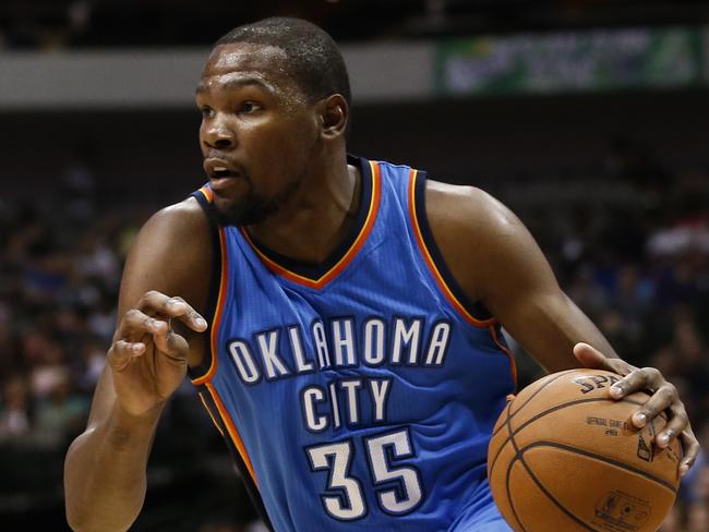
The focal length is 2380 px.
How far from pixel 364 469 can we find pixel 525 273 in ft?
2.29

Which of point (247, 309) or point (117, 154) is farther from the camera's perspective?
point (117, 154)

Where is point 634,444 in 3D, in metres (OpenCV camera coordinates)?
(0.66, 0.42, 5.61)

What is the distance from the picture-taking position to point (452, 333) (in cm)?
664

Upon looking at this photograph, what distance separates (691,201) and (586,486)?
19.4 meters

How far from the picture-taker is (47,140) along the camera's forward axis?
3500 cm

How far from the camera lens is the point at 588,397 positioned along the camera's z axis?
18.9 feet

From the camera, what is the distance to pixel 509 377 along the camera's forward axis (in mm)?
6871

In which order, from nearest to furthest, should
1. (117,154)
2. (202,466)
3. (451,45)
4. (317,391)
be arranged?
(317,391), (202,466), (451,45), (117,154)

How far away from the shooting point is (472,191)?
6820 millimetres

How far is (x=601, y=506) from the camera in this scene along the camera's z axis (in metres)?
5.57

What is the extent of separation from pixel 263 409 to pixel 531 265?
84 cm

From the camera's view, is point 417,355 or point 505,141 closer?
point 417,355

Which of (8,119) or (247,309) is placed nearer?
(247,309)

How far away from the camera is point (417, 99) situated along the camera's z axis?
3109 centimetres

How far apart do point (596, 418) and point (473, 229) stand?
108 cm

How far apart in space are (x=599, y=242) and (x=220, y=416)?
17.7m

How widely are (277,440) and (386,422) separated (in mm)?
309

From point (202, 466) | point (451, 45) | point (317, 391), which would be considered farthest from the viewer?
point (451, 45)

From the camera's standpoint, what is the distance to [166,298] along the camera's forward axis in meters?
5.47

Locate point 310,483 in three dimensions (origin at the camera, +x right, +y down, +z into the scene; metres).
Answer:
(-0.12, 0.60, 6.59)

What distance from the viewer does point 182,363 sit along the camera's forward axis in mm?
5660

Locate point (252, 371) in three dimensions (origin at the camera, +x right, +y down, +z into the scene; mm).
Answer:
(-282, 291, 6586)
